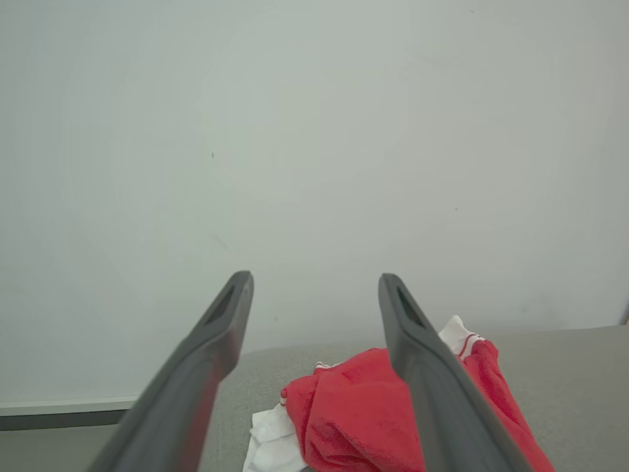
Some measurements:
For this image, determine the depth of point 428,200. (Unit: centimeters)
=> Approx. 71 cm
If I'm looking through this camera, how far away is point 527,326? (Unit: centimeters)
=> Approx. 88 cm
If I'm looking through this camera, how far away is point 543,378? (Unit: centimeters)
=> Approx. 40 cm
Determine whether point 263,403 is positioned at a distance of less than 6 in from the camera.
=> No
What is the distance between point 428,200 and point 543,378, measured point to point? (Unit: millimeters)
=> Approx. 414 mm
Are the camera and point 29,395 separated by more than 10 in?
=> Yes
